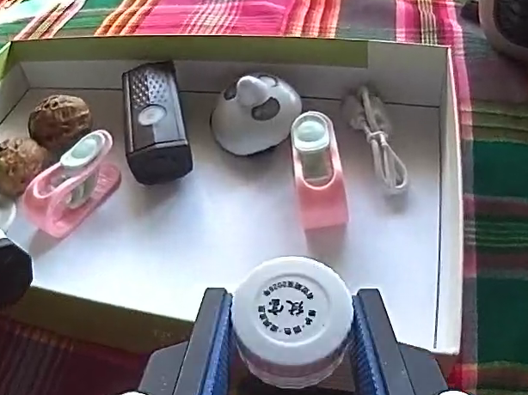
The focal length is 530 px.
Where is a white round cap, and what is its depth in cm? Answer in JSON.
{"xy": [291, 310], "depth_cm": 11.2}
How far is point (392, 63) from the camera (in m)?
0.235
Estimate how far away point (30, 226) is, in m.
0.215
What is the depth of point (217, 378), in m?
0.091
